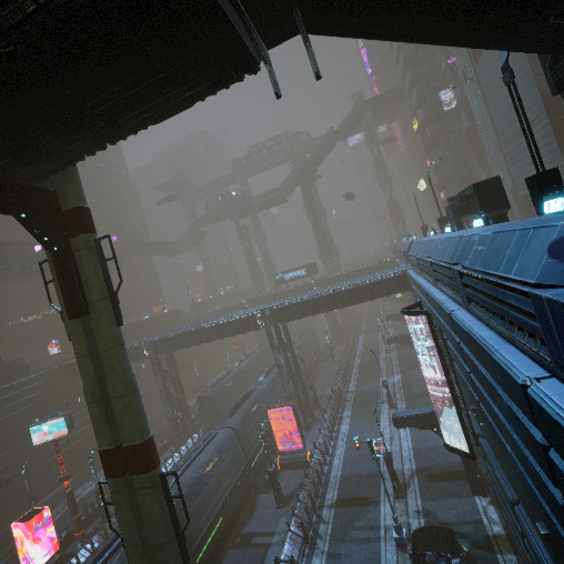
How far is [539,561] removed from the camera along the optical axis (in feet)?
32.7

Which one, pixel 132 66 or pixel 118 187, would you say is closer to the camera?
pixel 132 66

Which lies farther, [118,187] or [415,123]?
[118,187]

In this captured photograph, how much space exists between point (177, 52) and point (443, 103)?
4604 cm

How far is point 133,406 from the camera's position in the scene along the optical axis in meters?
13.0

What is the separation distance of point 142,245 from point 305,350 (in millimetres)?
34564

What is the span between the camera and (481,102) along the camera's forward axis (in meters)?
37.3

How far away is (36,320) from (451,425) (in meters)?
54.2

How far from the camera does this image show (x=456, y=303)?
12256mm

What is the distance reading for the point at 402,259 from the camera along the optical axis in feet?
128

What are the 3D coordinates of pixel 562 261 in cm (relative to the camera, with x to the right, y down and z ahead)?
(384, -30, 510)

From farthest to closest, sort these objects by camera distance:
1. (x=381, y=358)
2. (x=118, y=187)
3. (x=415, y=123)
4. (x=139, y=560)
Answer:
1. (x=118, y=187)
2. (x=415, y=123)
3. (x=381, y=358)
4. (x=139, y=560)

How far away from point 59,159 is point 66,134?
1585mm

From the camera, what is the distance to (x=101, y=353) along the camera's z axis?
1309cm

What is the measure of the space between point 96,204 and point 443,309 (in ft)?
230

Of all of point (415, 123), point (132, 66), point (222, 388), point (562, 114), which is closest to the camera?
point (132, 66)

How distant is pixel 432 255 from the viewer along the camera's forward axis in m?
15.7

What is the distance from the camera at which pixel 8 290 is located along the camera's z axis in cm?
4758

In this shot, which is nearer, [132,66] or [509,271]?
[509,271]

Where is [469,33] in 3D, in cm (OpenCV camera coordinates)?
(410, -548, 772)

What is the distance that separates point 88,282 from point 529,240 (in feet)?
43.4

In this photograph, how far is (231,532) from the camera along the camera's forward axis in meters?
23.2

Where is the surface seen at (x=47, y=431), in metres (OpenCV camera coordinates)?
(-17.13, 10.79, 25.66)
